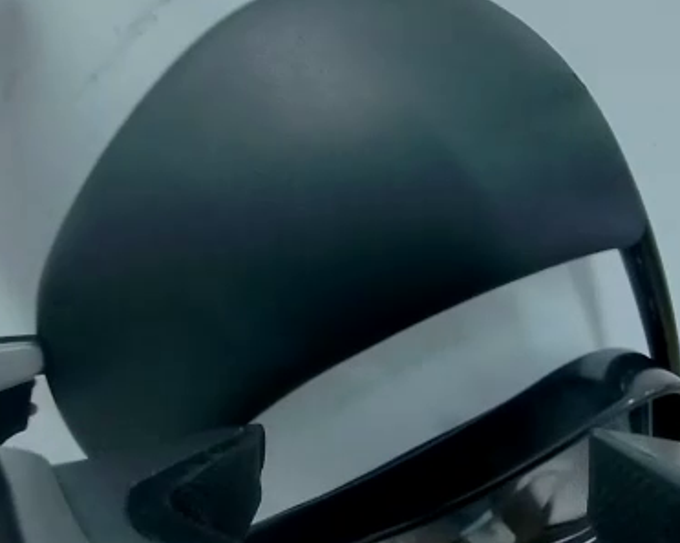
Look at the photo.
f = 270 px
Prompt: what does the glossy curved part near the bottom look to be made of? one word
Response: Plastic

Prompt: Out of the spot at [607, 287] and the spot at [320, 97], which one is the farther away?
Response: the spot at [607, 287]

Prompt: How long would a straight line from the spot at [320, 97] to the backrest at pixel [331, 187] be? Answer in centimeters.
Response: ~3.6 cm

Prompt: How far is the backrest at pixel [331, 187] from where the picture was taken? Answer in centimeters.
Response: ~11.1 cm

Prompt: I need to know: is the spot at [304, 169] over 20 cm from the camera? Write 1 for yes and 0 for no.
Response: 0

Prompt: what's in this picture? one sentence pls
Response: A close-up of a large, dark, rounded panel that looks like a chair backrest, with a gap beneath it, a glossy black curved part below, and dark gripper fingers at the bottom edge.

